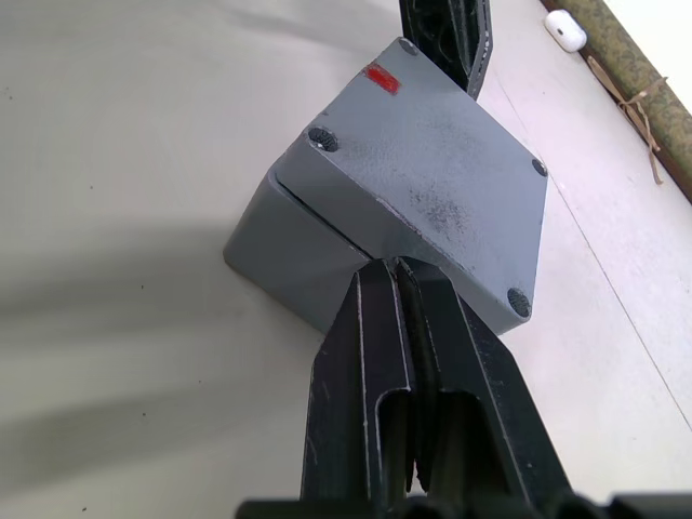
range to the box at (282, 251) = 4.6 inches
depth to pixel (629, 378) = 9.4 inches
farther of pixel (329, 49) and pixel (644, 353) = Pixel (644, 353)
pixel (74, 421) depth estimate = 3.8 inches
pixel (652, 269) z distance from camera = 12.7 inches
